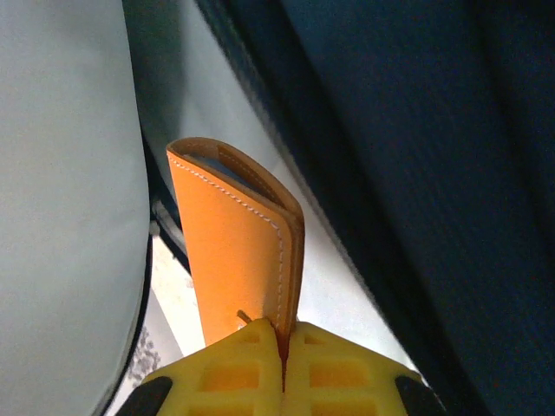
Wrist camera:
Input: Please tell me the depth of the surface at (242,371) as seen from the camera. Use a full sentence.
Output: The estimated depth of the surface at (242,371) from the camera is 7.1 cm.
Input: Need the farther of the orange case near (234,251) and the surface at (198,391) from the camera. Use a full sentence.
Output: Of the orange case near (234,251) and the surface at (198,391), the more remote from the camera is the orange case near (234,251).
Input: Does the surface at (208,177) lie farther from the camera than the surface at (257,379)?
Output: Yes.
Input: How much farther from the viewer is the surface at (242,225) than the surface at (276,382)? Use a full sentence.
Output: The range offset of the surface at (242,225) beyond the surface at (276,382) is 2.7 cm.
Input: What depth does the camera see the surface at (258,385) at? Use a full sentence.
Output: Seen from the camera, the surface at (258,385) lies at a depth of 6.2 cm.
